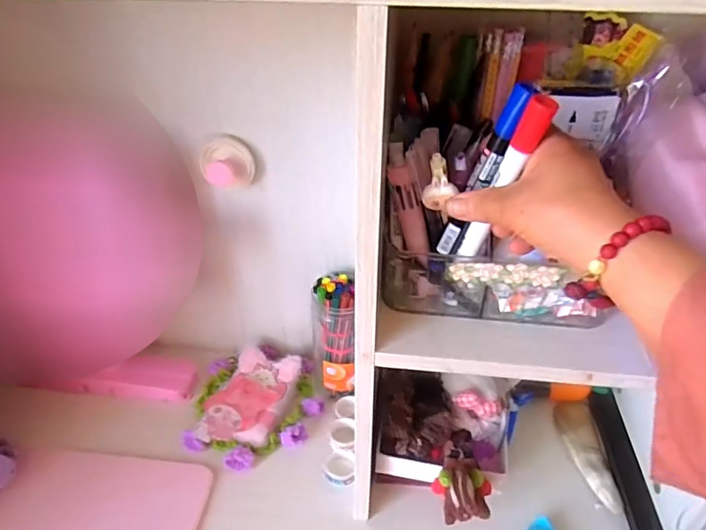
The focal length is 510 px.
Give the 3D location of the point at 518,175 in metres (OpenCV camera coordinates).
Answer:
(0.102, -0.055, 0.315)

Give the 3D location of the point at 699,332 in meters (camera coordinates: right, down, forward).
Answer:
(0.153, 0.030, 0.226)

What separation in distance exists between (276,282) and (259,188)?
0.134m

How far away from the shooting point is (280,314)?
2.170 ft

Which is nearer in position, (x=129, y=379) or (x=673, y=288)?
(x=673, y=288)

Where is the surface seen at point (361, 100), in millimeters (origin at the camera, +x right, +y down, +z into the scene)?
(5, -86, 267)

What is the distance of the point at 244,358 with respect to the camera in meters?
0.652

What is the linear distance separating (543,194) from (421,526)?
0.372m

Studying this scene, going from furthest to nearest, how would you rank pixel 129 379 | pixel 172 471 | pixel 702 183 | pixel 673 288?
1. pixel 129 379
2. pixel 172 471
3. pixel 702 183
4. pixel 673 288

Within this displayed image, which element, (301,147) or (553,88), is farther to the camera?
(301,147)

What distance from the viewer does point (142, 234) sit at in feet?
2.497

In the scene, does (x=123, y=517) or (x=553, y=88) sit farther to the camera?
(x=123, y=517)

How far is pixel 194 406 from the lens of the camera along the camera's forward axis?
2.051 feet

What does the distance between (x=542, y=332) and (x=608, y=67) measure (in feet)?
0.714

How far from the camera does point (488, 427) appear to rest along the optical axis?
533 mm

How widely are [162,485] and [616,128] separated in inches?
21.48

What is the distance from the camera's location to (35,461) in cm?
53.5

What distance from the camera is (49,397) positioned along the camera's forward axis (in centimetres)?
62.4

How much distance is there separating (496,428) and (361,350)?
0.236m

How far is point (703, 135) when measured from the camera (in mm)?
356

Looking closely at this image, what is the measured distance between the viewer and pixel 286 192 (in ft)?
1.786

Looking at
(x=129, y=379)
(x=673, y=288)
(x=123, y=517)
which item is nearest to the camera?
(x=673, y=288)

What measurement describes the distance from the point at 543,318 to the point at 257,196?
0.310m
